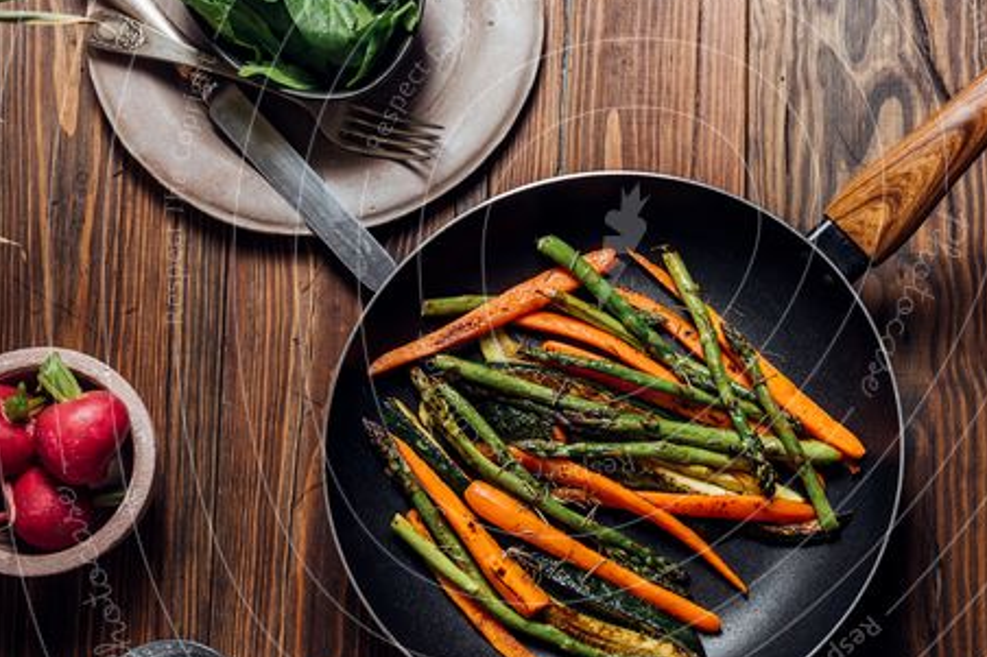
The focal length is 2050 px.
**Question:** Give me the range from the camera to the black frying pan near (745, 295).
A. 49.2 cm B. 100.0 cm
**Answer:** B

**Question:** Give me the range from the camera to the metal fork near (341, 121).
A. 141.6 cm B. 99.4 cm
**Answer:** B

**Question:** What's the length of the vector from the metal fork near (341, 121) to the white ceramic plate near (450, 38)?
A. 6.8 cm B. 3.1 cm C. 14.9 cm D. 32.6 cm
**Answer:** A

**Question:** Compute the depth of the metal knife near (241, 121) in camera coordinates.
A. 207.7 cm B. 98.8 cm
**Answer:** B

